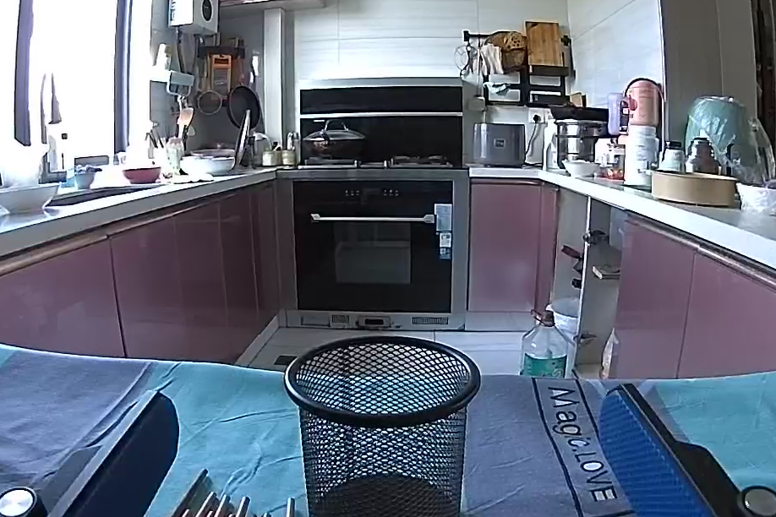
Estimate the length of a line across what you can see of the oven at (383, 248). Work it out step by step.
Actual size: about 83.9 cm
Endpoints: (291, 248), (467, 248)
Apparent size = 467 - 291 = 176 px
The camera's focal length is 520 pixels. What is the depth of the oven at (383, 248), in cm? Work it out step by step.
Distance from the camera = focal length * actual size / apparent size = 520 * 83.9 / 176 = 247.9 cm
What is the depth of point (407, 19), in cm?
275.0
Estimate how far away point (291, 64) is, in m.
2.844
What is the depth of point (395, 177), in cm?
238.0
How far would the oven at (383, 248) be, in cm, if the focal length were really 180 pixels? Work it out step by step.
Distance from the camera = focal length * actual size / apparent size = 180 * 83.9 / 176 = 85.8 cm
